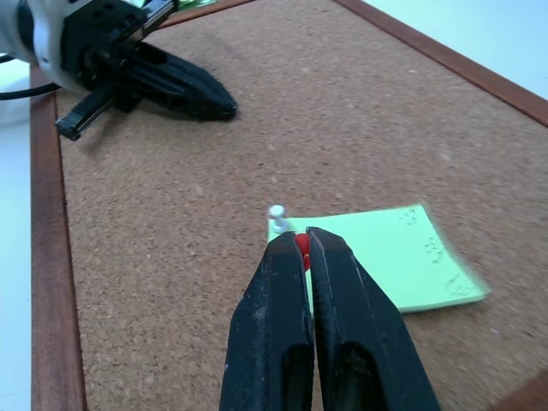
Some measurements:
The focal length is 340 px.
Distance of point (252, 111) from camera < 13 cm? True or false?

false

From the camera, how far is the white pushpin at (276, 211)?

15.2 cm

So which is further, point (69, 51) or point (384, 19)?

point (384, 19)

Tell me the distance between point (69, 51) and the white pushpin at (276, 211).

16.1 cm

